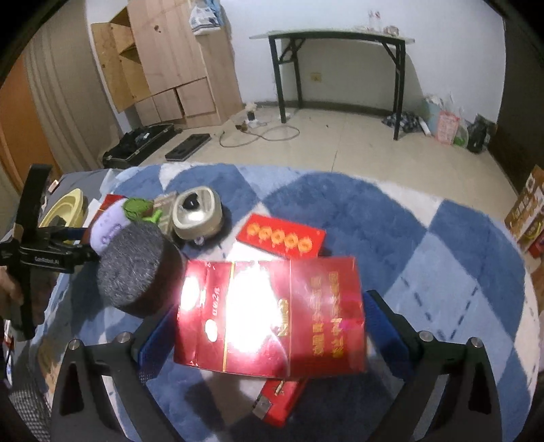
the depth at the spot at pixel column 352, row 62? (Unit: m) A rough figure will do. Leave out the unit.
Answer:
1.14
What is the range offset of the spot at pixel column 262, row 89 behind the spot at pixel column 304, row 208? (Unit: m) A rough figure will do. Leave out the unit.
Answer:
1.40
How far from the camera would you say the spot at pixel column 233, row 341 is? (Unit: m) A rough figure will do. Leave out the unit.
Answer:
0.09
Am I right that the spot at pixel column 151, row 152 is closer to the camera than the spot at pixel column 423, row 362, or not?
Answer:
no
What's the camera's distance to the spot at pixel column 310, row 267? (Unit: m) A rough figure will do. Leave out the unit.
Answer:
0.10
